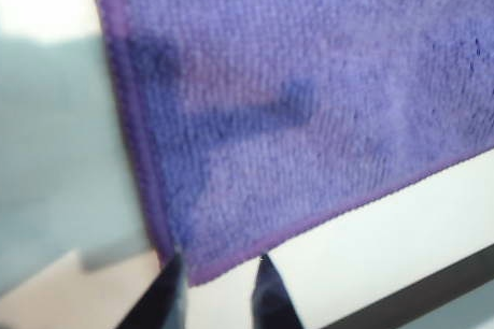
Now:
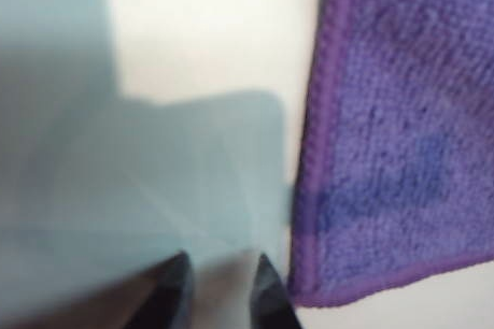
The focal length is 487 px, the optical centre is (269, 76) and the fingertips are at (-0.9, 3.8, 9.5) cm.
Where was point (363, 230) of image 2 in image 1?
[213, 220]
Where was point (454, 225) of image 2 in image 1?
[294, 196]
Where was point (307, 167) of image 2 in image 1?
[142, 186]
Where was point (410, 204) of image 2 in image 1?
[246, 191]
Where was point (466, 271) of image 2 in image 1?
[318, 229]
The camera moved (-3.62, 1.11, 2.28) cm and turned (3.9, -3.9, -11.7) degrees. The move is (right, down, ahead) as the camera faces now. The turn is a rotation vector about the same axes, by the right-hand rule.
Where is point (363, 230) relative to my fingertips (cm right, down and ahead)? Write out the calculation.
Same point in image 1: (213, 220)
Lens distortion: small
With the camera's turn undone = (213, 220) rotated by (-3.9, 3.9, 11.7) degrees = (214, 244)
Parallax in x = 214 - 363 = -149 px
Pixels from centre = 214 - 269 = -55 px
Depth = (focal length · move right - pixels from centre · move ahead) / parallax = (487 · (-3.62) - (-55) · 2.28) / (-149) = (-1762.94 - (-125.4)) / (-149) = -1637.54 / (-149) = 11.0 cm
Right of the camera = (x - centre x) · depth / focal length = (363 - 269) · 11.0 / 487 = 2.1 cm
Down from the camera = (y - centre y) · depth / focal length = (230 - 76) · 11.0 / 487 = 3.5 cm
From the fingertips = (right, down, depth) - fingertips = (2.1, 3.5, 11.0) - (-0.9, 3.8, 9.5) = (3.0, -0.3, 1.5) cm
Between the fingers? no
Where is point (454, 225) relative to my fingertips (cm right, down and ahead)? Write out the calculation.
Same point in image 1: (294, 196)
Lens distortion: small
With the camera's turn undone = (294, 196) rotated by (-3.9, 3.9, 11.7) degrees = (299, 238)
Parallax in x = 299 - 454 = -155 px
Pixels from centre = 299 - 269 = 30 px
Depth = (focal length · move right - pixels from centre · move ahead) / parallax = (487 · (-3.62) - 30 · 2.28) / (-155) = (-1762.94 - 68.4) / (-155) = -1831.34 / (-155) = 11.8 cm
Right of the camera = (x - centre x) · depth / focal length = (454 - 269) · 11.8 / 487 = 4.5 cm
Down from the camera = (y - centre y) · depth / focal length = (225 - 76) · 11.8 / 487 = 3.6 cm
From the fingertips = (right, down, depth) - fingertips = (4.5, 3.6, 11.8) - (-0.9, 3.8, 9.5) = (5.4, -0.2, 2.3) cm
Between the fingers? no
